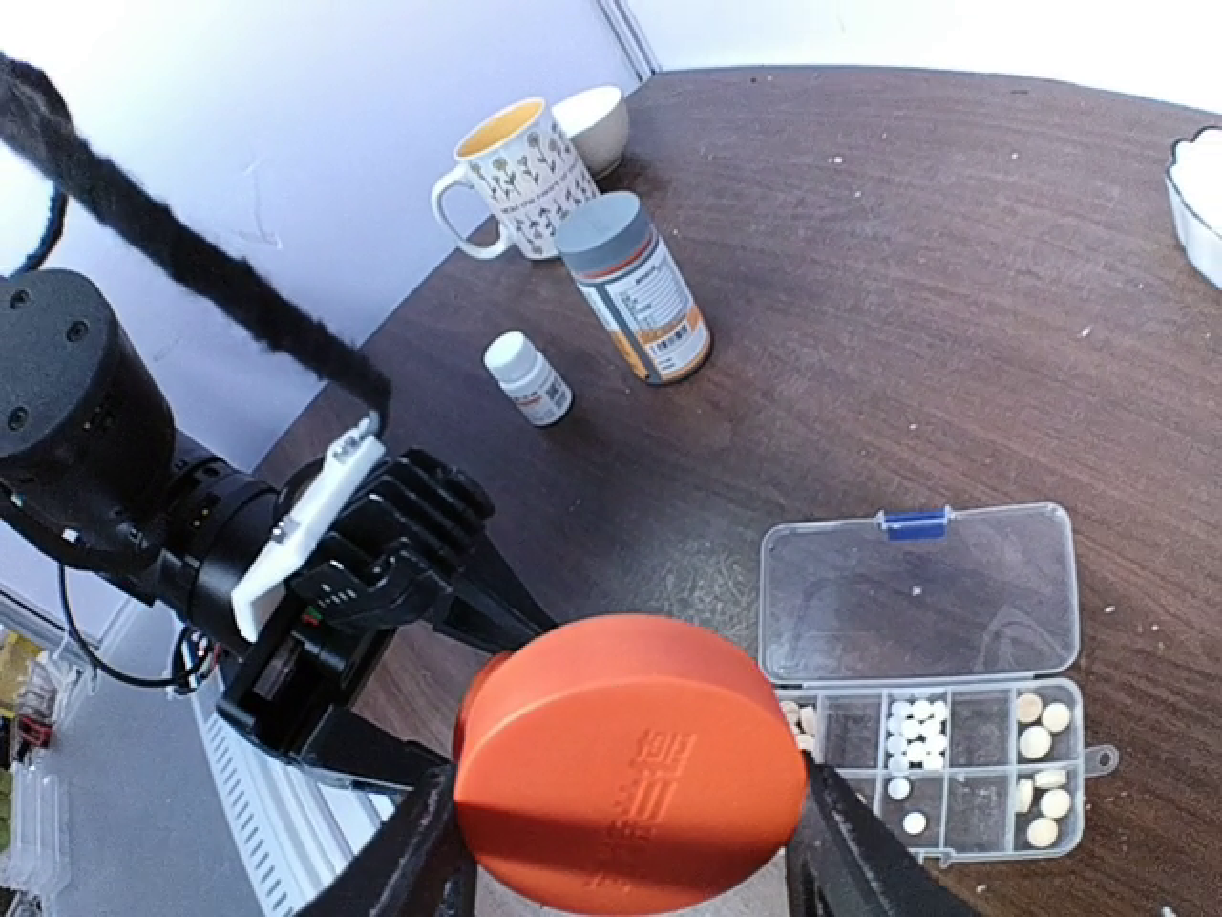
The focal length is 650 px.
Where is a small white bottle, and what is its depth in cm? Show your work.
Location: (524, 373)
Edges: (495, 340), (560, 417)
Span in the image = √((560 - 495)² + (417 - 340)²) = 101 px
Actual span ≈ 6.4 cm
Depth = focal length × actual span / span in the image = 650 × 6.4 / 101 = 41.2 cm
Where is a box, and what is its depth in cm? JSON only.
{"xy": [948, 606], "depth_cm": 23.9}
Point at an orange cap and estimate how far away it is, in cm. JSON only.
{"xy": [634, 774], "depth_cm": 7.8}
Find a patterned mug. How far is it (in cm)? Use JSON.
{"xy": [520, 161], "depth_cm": 46.1}
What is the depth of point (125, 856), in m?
0.35
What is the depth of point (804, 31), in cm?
57.4
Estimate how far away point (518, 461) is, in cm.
41.0
